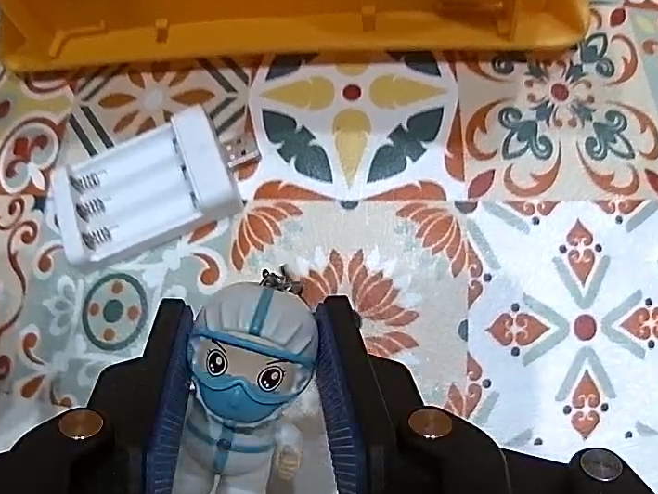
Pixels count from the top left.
With the camera unmoved, the horizontal direction the white battery charger must move in to be centred is right.
toward the white battery charger, the camera-relative depth direction for the small doctor figurine keychain: farther
The way the small doctor figurine keychain must go, vertically in the frame, to land at the white battery charger is up.
